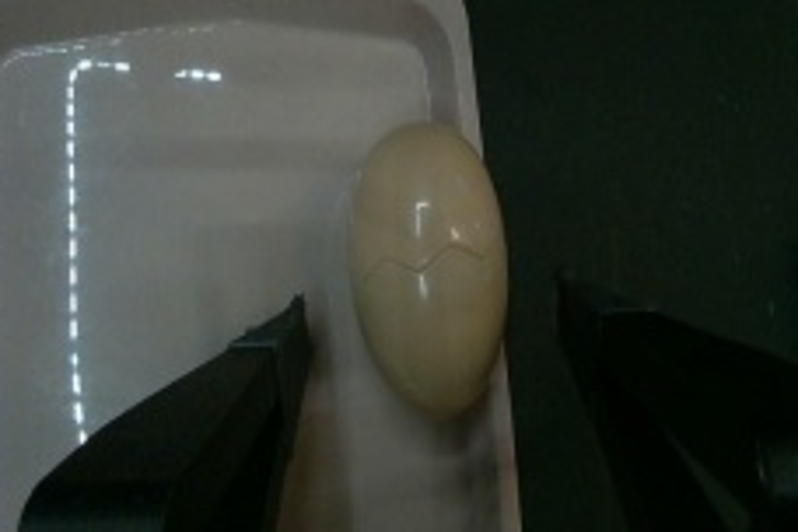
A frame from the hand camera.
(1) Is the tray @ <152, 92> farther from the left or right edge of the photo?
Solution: Right
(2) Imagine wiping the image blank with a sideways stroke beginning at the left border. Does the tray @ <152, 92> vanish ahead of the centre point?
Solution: Yes
